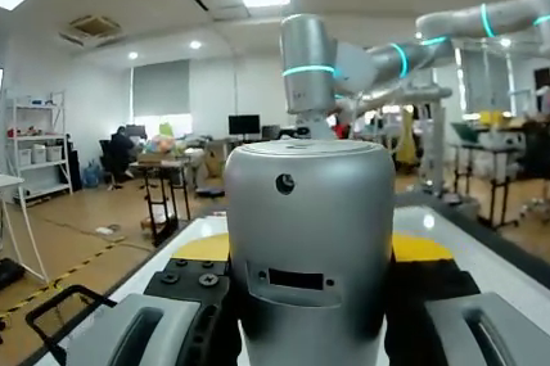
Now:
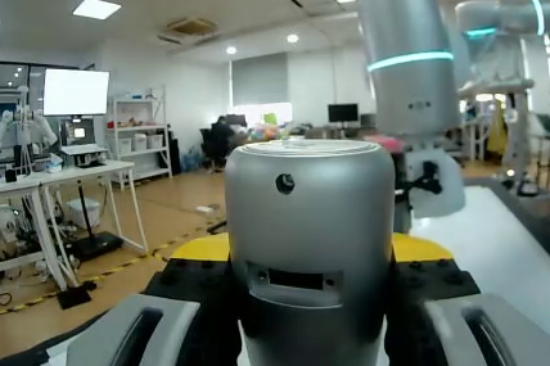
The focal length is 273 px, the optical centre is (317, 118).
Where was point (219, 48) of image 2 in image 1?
[121, 51]
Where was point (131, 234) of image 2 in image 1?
[31, 262]
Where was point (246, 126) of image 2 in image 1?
[145, 138]
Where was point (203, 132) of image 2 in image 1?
[103, 144]
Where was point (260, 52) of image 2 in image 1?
[162, 57]
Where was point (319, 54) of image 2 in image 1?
[221, 62]
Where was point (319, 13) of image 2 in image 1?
[224, 18]
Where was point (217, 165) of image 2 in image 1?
[117, 180]
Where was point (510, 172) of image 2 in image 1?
[429, 182]
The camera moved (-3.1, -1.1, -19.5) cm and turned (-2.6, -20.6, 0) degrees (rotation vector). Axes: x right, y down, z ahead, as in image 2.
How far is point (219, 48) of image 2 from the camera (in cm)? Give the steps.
In image 1: (121, 51)
Lens distortion: too large to triangulate
Depth by eye: about 504.0 cm
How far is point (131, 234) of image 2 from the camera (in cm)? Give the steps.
In image 1: (31, 262)
Lens distortion: too large to triangulate
Depth by eye: about 193.9 cm
